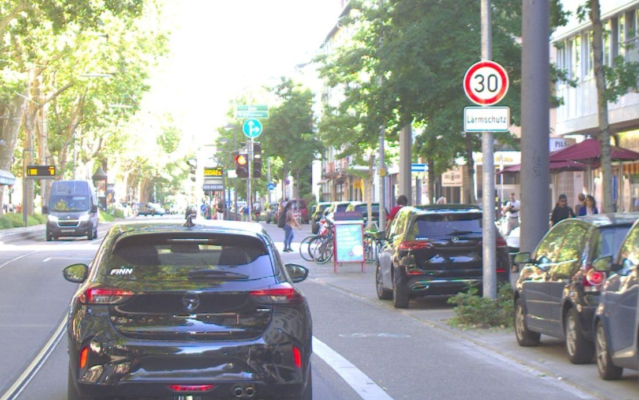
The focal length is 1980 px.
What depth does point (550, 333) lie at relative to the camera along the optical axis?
72.0ft

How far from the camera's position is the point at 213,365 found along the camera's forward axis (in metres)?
12.8

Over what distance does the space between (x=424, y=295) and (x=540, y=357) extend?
9611 millimetres

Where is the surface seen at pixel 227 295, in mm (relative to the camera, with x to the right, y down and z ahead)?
(-598, 616, 12845)

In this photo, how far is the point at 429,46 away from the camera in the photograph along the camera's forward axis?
149 ft

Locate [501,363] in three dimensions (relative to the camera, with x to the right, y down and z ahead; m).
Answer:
(1.85, 1.65, 20.20)

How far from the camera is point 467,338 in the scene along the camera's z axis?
23959 millimetres

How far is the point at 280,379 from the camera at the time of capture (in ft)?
42.1

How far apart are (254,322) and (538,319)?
32.0ft

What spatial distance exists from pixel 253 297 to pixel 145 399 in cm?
97

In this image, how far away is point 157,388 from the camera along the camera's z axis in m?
12.8

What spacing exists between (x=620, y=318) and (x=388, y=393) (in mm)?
2334

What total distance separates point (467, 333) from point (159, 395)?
40.8ft

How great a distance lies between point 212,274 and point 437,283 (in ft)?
55.5

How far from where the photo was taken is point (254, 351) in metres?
12.8

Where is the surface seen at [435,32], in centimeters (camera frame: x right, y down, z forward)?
(262, -377, 4499)

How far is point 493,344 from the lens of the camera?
22877 millimetres

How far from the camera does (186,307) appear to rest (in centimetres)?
1286
